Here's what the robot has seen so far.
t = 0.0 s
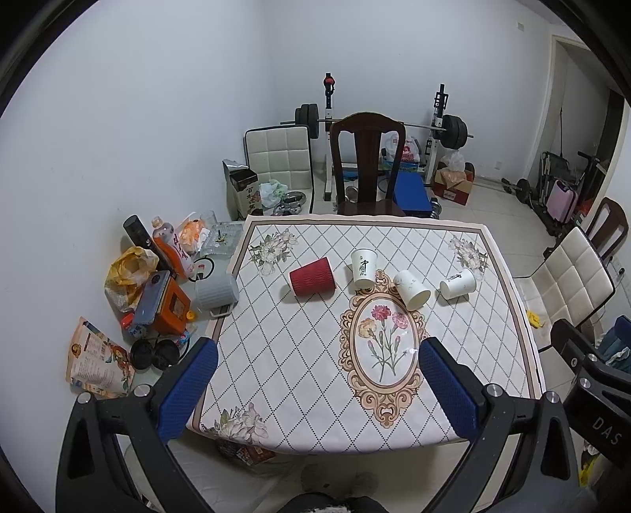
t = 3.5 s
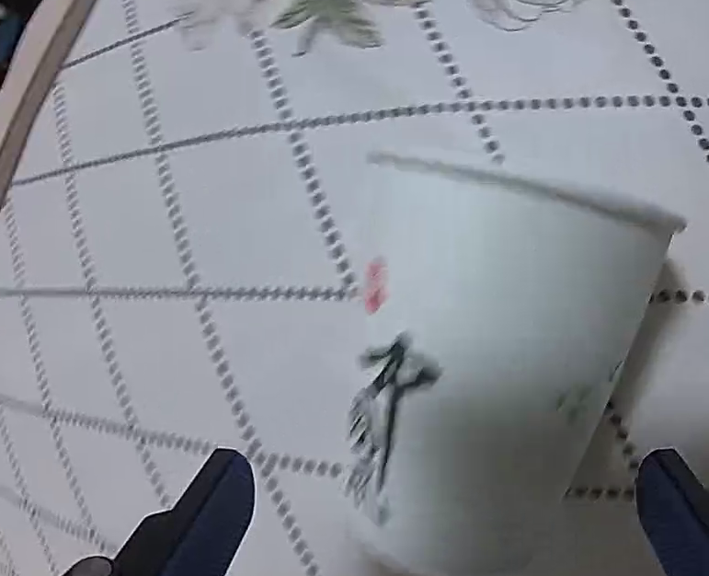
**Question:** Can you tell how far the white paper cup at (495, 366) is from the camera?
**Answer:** The z-distance from the camera to the white paper cup at (495, 366) is 0.108 m.

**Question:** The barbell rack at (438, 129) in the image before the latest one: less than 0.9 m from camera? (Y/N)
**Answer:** N

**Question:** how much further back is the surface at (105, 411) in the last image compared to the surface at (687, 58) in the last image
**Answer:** The distance from the camera to the surface at (105, 411) in the last image minus the distance to the surface at (687, 58) in the last image comes out to 0.097 m.

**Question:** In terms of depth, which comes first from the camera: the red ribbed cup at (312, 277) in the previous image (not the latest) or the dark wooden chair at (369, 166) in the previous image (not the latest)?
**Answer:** Checking the red ribbed cup at (312, 277) in the previous image (not the latest) against the dark wooden chair at (369, 166) in the previous image (not the latest), the one with less depth is the red ribbed cup.

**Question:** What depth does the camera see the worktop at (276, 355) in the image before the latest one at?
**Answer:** The worktop at (276, 355) in the image before the latest one has a depth from the camera of 0.519 m.

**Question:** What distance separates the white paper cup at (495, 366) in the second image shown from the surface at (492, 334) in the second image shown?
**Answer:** distance from the white paper cup at (495, 366) in the second image shown to the surface at (492, 334) in the second image shown is roughly 0.007 m

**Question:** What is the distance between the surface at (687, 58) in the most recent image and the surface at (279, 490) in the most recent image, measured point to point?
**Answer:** Measured point to point, the surface at (687, 58) in the most recent image and the surface at (279, 490) in the most recent image are 0.208 m apart.

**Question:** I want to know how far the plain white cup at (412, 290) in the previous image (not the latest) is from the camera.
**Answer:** In camera coordinates, the plain white cup at (412, 290) in the previous image (not the latest) has a depth of 0.541 m.

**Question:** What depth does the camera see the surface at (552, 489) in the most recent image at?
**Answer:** The depth of the surface at (552, 489) in the most recent image is 0.120 m.

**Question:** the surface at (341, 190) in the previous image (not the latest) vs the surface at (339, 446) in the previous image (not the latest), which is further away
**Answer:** Of the surface at (341, 190) in the previous image (not the latest) and the surface at (339, 446) in the previous image (not the latest), the one with the larger depth is the surface at (341, 190) in the previous image (not the latest).

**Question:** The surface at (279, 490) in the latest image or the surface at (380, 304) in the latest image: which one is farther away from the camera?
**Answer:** Of the two, the surface at (279, 490) in the latest image and the surface at (380, 304) in the latest image, the farther is the surface at (279, 490) in the latest image.

